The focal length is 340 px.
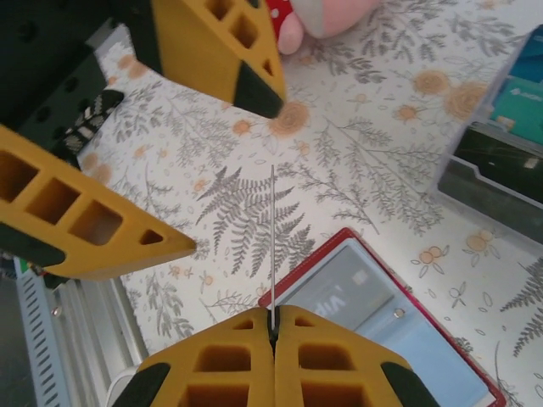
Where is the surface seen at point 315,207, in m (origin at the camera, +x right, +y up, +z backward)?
(0.040, -0.004, -0.313)

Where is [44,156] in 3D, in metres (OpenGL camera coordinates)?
(-0.058, 0.012, -0.084)

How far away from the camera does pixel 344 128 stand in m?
0.33

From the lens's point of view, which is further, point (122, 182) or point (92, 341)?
point (122, 182)

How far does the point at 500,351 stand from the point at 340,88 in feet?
0.88

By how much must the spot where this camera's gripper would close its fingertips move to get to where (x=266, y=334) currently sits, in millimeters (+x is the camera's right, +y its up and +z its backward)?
(-2, 5, 19)

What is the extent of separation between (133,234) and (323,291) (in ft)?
0.67

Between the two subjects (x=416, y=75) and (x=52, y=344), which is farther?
(x=52, y=344)

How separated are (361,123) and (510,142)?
5.24 inches

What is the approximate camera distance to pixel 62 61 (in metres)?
0.12

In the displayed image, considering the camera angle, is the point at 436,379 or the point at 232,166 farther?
the point at 232,166

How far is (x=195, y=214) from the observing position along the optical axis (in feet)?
1.19

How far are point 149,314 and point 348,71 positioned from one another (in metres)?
0.33

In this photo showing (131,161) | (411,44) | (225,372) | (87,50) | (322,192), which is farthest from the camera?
(131,161)

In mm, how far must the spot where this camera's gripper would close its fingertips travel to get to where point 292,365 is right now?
32

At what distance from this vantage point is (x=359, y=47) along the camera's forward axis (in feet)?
1.19

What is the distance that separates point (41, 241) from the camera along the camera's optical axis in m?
0.08

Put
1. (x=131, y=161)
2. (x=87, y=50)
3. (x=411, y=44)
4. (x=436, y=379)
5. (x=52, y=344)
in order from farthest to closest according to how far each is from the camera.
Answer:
1. (x=131, y=161)
2. (x=52, y=344)
3. (x=411, y=44)
4. (x=436, y=379)
5. (x=87, y=50)

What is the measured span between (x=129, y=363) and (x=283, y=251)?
0.19 m

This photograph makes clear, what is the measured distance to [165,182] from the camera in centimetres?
39.6

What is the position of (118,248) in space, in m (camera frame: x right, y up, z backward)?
(-0.043, -0.013, -0.092)

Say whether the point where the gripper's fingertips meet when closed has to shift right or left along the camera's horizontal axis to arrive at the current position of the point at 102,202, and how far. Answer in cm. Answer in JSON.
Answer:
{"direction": "left", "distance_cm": 4.7}

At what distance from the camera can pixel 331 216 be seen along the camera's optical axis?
30.4cm

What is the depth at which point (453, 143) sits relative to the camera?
9.65 inches

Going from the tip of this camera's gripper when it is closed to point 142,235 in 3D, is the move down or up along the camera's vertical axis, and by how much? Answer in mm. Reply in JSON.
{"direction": "up", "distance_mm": 25}

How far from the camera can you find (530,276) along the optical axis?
23.2cm

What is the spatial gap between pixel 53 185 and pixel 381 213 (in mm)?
252
